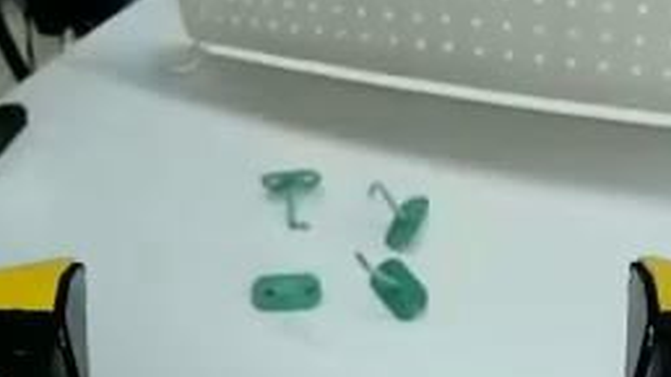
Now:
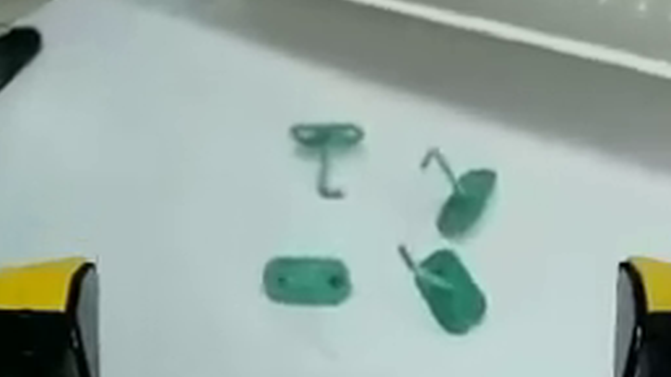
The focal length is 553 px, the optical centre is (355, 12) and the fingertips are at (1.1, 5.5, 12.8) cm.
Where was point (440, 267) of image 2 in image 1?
[390, 270]
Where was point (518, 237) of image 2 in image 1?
[453, 246]
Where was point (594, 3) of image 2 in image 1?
[500, 59]
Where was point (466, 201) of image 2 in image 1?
[407, 223]
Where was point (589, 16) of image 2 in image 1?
[497, 70]
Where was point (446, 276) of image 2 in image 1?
[395, 276]
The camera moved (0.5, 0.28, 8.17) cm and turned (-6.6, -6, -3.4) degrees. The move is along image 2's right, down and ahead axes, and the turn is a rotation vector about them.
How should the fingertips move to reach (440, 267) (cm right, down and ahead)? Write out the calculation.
Match in image 1: (390, 270)
Lens distortion: too large to triangulate
Depth ≈ 24.0 cm
Right of the camera ≈ 4.0 cm
Down from the camera ≈ 12.2 cm
From the fingertips = (right, down, depth) − fingertips = (4.0, 12.2, 24.0) − (1.1, 5.5, 12.8) = (2.9, 6.7, 11.2) cm
Would the fingertips close on that exact spot? no
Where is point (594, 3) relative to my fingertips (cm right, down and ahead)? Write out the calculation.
Match in image 1: (500, 59)
Lens distortion: too large to triangulate
Depth ≈ 33.4 cm
Right of the camera ≈ 15.4 cm
Down from the camera ≈ -0.5 cm
From the fingertips = (right, down, depth) − fingertips = (15.4, -0.5, 33.4) − (1.1, 5.5, 12.8) = (14.3, -6.0, 20.6) cm
Would the fingertips close on that exact spot? no
